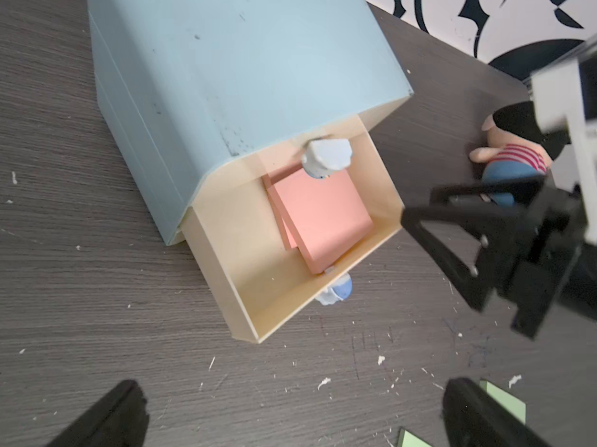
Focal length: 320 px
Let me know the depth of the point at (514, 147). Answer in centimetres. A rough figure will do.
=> About 52 centimetres
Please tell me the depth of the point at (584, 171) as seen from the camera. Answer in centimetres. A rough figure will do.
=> About 17 centimetres
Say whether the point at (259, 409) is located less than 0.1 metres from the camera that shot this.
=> No
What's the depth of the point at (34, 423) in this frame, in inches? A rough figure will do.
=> About 8 inches
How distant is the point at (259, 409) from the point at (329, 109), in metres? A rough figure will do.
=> About 0.24 metres
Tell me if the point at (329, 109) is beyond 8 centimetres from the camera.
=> Yes
